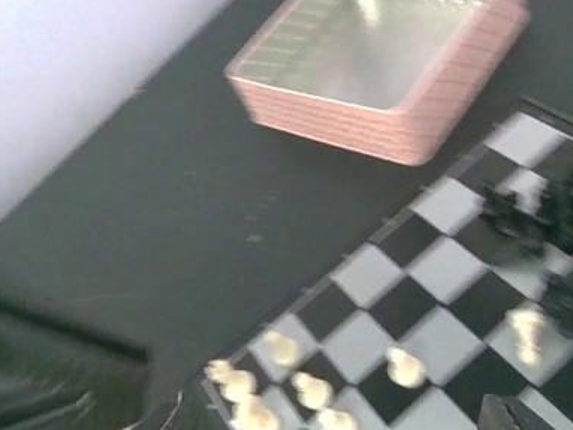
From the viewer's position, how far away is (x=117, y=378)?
16.1 centimetres

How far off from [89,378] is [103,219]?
0.365 meters

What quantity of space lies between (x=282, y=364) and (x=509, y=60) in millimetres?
274

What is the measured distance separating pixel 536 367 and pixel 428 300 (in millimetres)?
66

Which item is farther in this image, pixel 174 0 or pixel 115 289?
pixel 174 0

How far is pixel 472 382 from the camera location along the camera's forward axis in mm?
273

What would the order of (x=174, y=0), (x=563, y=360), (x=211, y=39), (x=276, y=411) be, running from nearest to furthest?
(x=563, y=360)
(x=276, y=411)
(x=211, y=39)
(x=174, y=0)

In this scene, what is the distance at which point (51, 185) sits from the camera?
578 mm

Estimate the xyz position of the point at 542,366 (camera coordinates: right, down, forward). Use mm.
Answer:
(119, 71, 264)

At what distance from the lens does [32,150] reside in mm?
651

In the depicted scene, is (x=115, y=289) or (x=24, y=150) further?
(x=24, y=150)

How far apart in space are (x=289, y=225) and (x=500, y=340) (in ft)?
0.573

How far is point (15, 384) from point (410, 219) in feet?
0.815

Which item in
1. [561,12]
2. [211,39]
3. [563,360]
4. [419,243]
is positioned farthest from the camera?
[211,39]

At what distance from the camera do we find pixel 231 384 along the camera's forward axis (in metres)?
0.316

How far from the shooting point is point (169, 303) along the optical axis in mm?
413

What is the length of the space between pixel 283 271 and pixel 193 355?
3.08 inches

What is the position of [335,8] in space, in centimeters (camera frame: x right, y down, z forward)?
(4.6, -18.8, 53.6)

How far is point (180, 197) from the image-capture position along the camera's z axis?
48.2 cm

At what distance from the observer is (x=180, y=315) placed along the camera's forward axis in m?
0.402

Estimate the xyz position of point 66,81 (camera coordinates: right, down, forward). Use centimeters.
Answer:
(-23.8, -14.4, 65.1)

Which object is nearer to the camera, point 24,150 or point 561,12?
point 561,12

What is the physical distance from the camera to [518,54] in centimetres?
42.1
